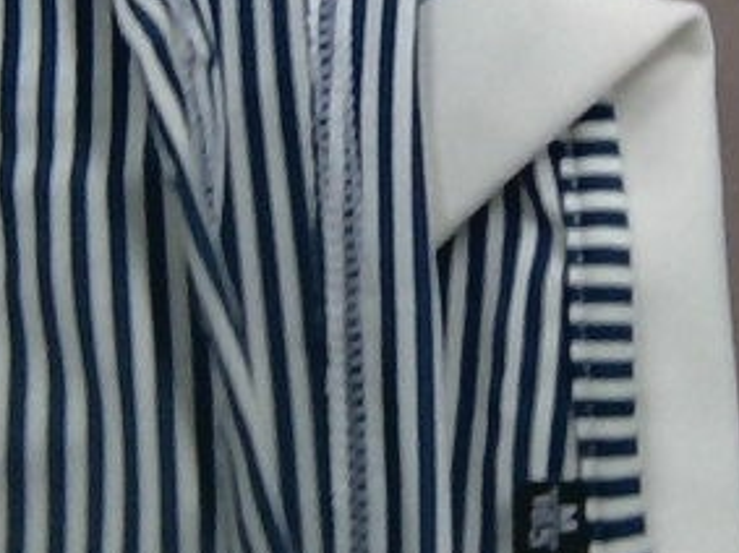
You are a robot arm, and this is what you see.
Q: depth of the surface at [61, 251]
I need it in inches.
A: 8.5 inches
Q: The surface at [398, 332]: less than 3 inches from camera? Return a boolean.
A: False
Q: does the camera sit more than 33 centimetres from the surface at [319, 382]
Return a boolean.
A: False
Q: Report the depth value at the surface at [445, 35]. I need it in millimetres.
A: 211 millimetres
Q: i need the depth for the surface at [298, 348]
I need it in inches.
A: 8.1 inches
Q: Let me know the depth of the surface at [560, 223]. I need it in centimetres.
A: 21.5 centimetres
